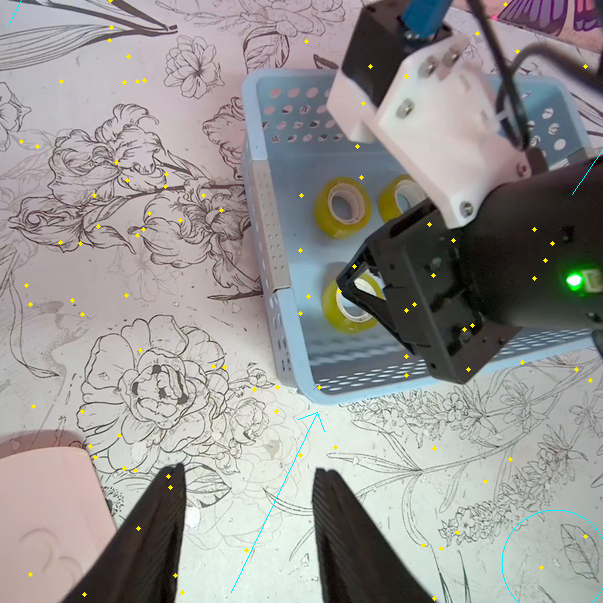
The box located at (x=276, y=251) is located 13.2cm from the end effector's fingertips.
